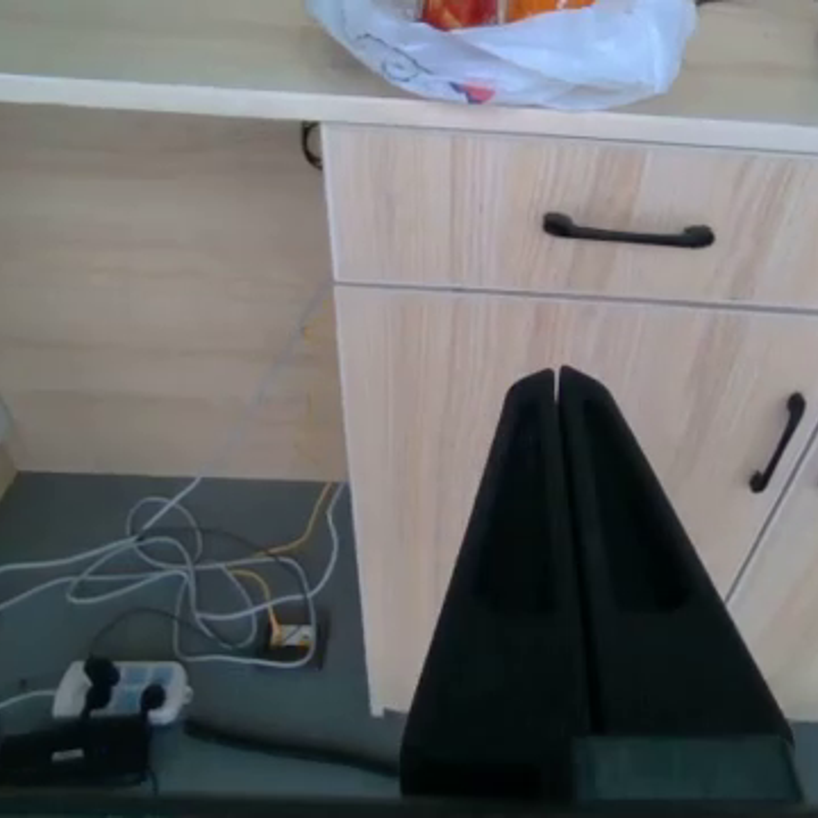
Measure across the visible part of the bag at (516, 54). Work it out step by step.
True size ≈ 20.3 cm
Edges: (355, 54), (680, 54)
Size in the image = 680 − 355 = 325 px
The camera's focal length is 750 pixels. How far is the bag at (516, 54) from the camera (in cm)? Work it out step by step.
Distance = focal length × true size / size in the image = 750 × 20.3 / 325 = 46.8 cm
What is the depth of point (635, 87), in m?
0.450
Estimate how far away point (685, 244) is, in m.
0.557
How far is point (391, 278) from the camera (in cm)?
58.5
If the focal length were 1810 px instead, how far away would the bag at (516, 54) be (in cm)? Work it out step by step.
Distance = focal length × true size / size in the image = 1810 × 20.3 / 325 = 113.1 cm
